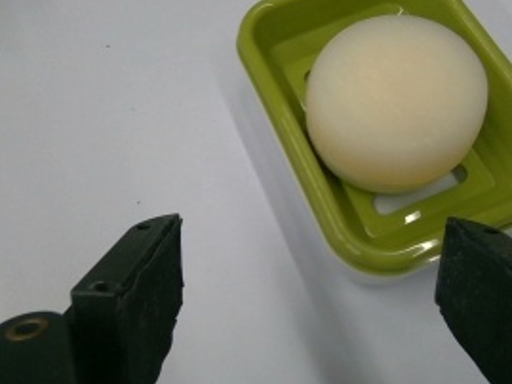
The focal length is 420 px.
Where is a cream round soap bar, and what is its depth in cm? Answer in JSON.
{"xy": [396, 90], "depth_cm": 14.2}
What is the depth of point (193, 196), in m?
0.189
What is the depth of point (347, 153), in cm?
14.8
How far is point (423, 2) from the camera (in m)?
0.181
